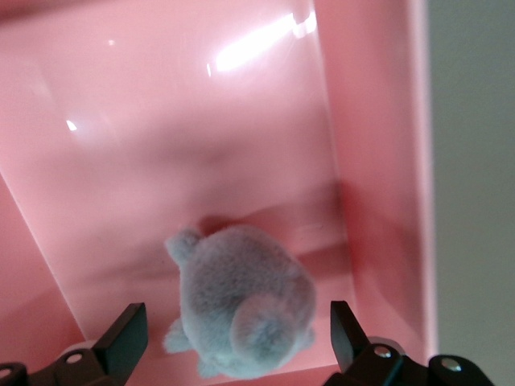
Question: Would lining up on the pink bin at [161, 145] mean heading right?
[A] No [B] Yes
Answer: A

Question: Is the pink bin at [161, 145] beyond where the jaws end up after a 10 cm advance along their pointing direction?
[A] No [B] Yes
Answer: A

